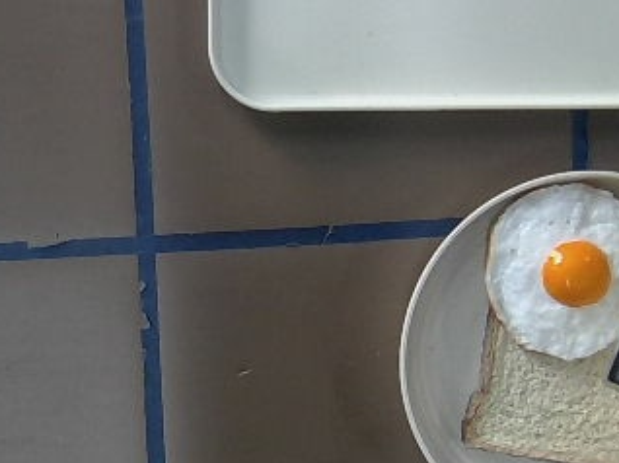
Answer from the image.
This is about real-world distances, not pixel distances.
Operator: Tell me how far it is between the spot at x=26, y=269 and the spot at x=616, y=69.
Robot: 34.0 cm
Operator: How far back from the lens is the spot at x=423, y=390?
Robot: 49.7 cm
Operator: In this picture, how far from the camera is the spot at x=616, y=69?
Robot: 51.7 cm
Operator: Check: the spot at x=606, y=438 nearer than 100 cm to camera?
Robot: yes
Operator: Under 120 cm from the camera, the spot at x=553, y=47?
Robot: yes
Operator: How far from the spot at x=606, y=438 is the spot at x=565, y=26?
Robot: 22.5 cm
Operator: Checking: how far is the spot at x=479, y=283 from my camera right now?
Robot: 50.4 cm
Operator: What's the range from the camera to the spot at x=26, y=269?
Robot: 47.8 cm
